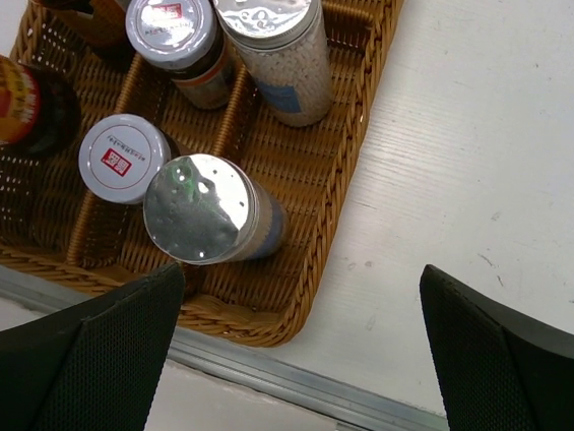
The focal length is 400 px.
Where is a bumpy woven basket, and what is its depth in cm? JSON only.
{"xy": [58, 234], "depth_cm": 36.6}
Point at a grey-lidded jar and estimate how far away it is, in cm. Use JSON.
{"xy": [270, 17], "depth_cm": 21.0}
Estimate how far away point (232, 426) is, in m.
0.349
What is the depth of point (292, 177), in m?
0.357
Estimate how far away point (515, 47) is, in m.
0.358
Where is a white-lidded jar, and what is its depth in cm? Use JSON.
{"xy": [124, 149], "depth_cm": 26.8}
